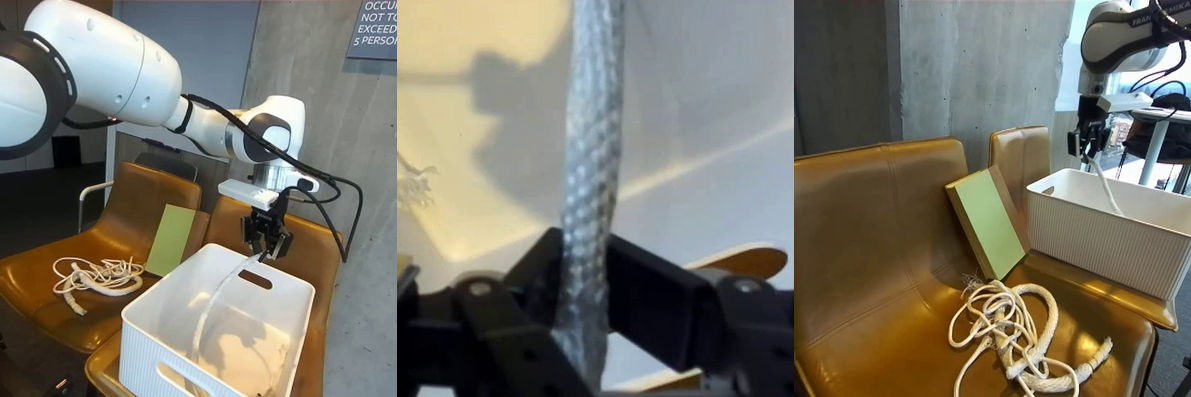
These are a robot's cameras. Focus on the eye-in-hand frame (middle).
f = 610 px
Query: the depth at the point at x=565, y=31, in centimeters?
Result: roughly 33.8 cm
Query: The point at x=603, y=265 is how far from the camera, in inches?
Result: roughly 6.0 in
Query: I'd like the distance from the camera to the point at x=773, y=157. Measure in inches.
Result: roughly 13.9 in
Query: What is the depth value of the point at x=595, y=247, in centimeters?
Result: roughly 15.1 cm
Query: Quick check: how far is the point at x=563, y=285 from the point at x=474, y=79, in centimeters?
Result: roughly 22.6 cm
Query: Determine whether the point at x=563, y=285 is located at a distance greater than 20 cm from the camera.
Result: no
